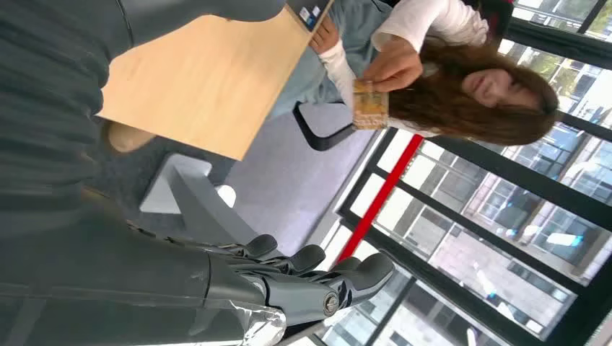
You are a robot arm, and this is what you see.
[INFO] the spot at pixel (120, 195) camera range (m): 1.49
[INFO] distance camera to the spot at pixel (325, 46) (m): 0.84
